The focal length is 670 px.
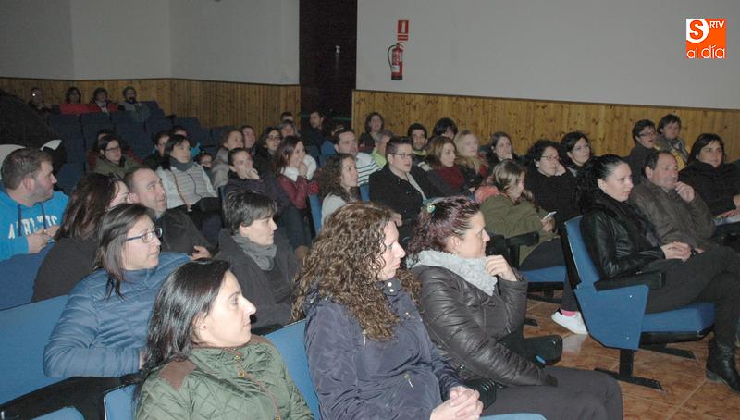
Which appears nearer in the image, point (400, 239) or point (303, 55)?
point (400, 239)

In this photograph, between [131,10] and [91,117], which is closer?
[91,117]

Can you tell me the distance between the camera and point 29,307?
94.0 inches

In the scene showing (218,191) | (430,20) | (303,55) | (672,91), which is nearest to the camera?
(218,191)

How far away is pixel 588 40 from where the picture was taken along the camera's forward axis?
9.02 meters

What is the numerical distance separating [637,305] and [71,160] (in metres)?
7.11

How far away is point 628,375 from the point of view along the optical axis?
3705 mm

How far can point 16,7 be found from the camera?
13812mm

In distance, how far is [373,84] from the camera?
11.6m

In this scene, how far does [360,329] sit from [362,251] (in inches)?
10.2

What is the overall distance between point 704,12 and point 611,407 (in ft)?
23.1

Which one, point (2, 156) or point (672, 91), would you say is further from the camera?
point (672, 91)

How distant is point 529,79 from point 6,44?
36.0ft

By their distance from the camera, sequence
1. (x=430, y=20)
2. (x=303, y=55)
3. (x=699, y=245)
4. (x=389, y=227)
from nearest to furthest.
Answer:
1. (x=389, y=227)
2. (x=699, y=245)
3. (x=430, y=20)
4. (x=303, y=55)

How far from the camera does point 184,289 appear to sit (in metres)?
1.80

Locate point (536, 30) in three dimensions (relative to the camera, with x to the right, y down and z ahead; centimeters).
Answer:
(234, -251, 946)

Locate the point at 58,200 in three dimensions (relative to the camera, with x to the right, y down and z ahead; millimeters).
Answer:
(-1793, -56, 3881)

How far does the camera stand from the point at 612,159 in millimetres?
3922

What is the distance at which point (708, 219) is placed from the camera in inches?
194

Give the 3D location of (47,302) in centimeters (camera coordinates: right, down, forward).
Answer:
(-117, 34, 245)

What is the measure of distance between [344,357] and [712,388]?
2554mm

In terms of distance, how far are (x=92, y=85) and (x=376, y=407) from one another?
43.5 feet

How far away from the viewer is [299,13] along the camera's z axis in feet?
42.4
